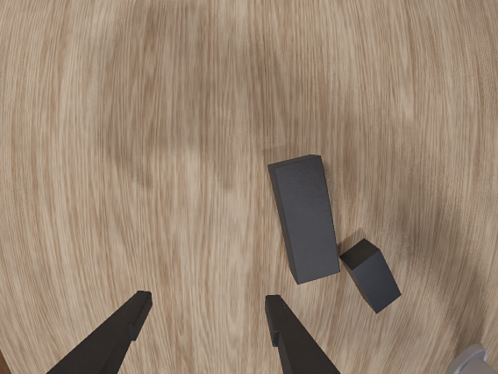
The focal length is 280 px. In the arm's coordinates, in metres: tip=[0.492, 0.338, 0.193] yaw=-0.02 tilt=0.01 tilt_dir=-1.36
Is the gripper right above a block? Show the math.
Block: at (305, 217)
Where the gripper would land: (216, 233)
Offset right in the picture: about 0.071 m
Offset up in the picture: about 0.024 m
Picture right, in the arm's axes = (cos(yaw), sin(yaw)) = (cos(-0.02), sin(-0.02)) = (1.000, -0.020)
Picture up, in the arm's axes = (-sin(yaw), cos(yaw)) = (0.020, 1.000)
Move = offset right * picture right + offset up * picture up = 0.071 * (1.000, -0.020) + 0.024 * (0.020, 1.000) = (0.071, 0.023) m
New position = tip + move = (0.492, 0.338) + (0.071, 0.023) = (0.563, 0.361) m
Distance to move = sqrt(0.071^2 + 0.023^2) = 0.075 m
Lined up (within 0.02 m)? 0.075 >= 0.02, so no
